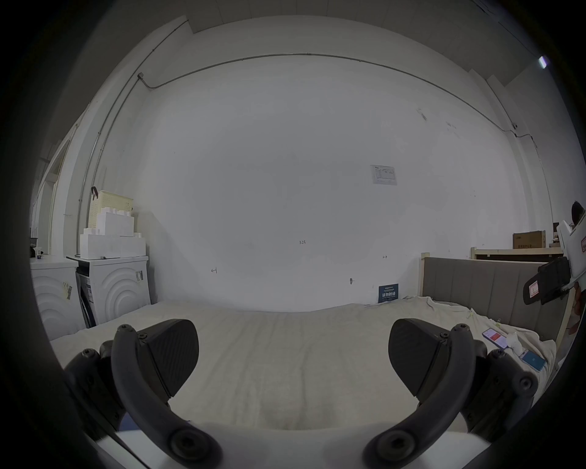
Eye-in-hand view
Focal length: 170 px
extra depth of pixel (158, 268) over pixel (197, 312) ... 24.0cm
camera depth of pixel (389, 257) ... 115.0cm
pixel (320, 124) distance from lens ... 122.7cm
distance camera to pixel (243, 91) ... 126.7cm
depth at pixel (262, 224) ... 117.9cm
depth to pixel (240, 231) ... 117.8cm
